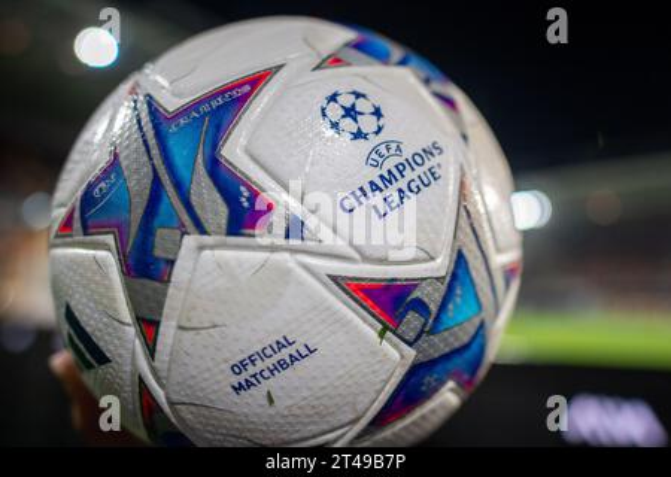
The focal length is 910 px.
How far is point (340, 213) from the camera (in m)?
0.410
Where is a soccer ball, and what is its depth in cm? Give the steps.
Position in the image: (287, 242)
Endpoints: (49, 260), (510, 224)
Apparent size = √((510 − 49)² + (260 − 224)²) = 462 px
True size ≈ 21.7 cm
Depth = focal length × true size / apparent size = 910 × 21.7 / 462 = 42.7 cm
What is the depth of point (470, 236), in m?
0.444
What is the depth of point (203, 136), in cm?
42.2
